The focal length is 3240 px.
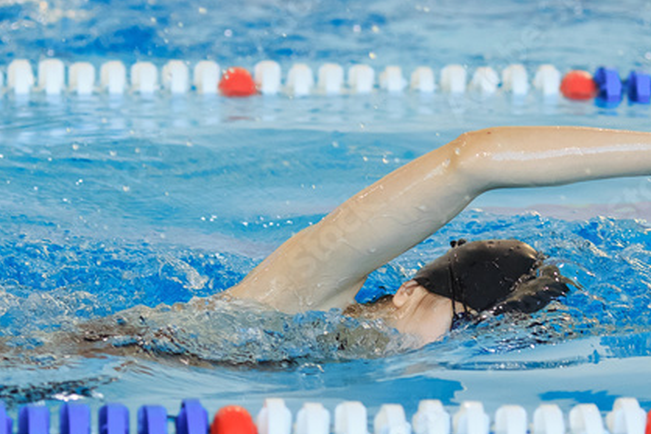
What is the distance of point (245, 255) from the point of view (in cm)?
750

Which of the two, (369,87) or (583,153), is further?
(369,87)

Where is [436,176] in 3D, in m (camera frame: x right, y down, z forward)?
(0.19, -0.07, 5.41)

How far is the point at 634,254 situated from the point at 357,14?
3680 mm

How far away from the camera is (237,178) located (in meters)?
8.48

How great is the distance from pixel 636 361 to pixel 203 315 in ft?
3.00

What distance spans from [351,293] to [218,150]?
2850 mm

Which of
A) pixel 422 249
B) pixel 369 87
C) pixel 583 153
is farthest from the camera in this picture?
pixel 369 87

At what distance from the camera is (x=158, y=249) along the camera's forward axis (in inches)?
293

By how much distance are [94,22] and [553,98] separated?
1.69m

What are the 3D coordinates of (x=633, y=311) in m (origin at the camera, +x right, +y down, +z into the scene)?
(0.65, 0.20, 6.79)

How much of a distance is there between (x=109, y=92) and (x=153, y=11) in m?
1.18

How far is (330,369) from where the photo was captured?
246 inches

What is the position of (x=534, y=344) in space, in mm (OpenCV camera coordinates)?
(420, 256, 6494)

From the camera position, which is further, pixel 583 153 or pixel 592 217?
pixel 592 217

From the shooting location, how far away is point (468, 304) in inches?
241

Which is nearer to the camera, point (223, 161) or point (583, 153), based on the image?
point (583, 153)

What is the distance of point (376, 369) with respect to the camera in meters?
6.26

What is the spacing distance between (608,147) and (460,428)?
0.70 meters

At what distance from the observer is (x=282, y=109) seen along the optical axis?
9.40 metres

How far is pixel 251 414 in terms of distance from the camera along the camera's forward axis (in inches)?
232

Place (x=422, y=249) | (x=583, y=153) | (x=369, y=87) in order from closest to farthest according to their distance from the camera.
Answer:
(x=583, y=153) → (x=422, y=249) → (x=369, y=87)

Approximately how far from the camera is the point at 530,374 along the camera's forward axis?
6294 mm
